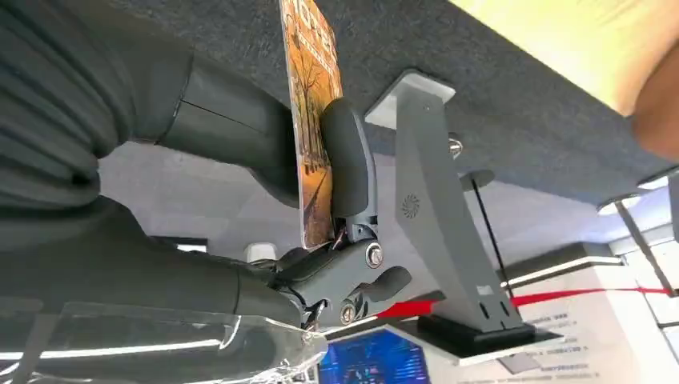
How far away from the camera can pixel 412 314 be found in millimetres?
1257

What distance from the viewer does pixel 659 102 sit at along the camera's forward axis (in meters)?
0.419

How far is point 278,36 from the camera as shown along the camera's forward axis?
1.210 metres

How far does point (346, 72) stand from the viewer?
1384 millimetres
